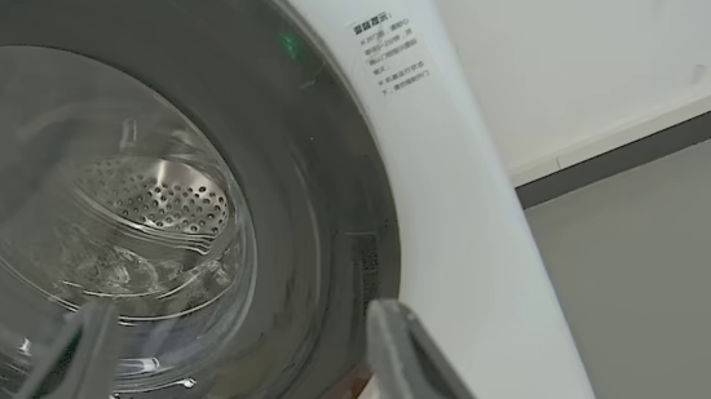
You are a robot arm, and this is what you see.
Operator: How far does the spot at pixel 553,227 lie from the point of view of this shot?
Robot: 105.5 cm.
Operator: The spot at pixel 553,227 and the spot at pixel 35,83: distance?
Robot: 82.1 cm.
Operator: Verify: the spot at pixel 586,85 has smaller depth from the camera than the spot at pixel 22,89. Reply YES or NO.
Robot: NO.
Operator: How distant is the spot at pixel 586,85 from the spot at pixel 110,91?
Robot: 77.9 cm.
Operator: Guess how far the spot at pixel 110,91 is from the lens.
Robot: 44.3 cm.
